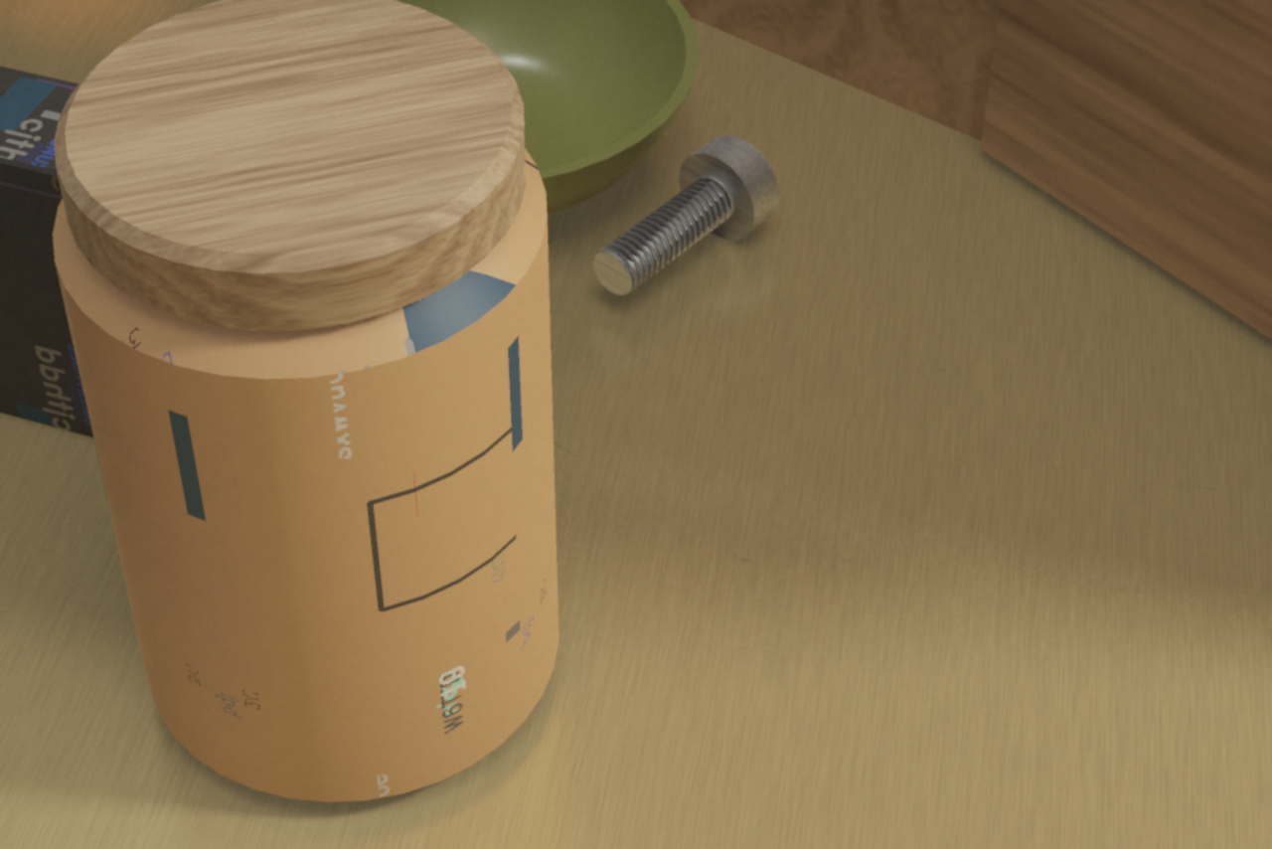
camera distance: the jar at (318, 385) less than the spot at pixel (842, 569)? yes
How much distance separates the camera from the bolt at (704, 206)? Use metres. I'd say 0.530 m.
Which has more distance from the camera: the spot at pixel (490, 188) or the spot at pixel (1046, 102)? It would be the spot at pixel (1046, 102).
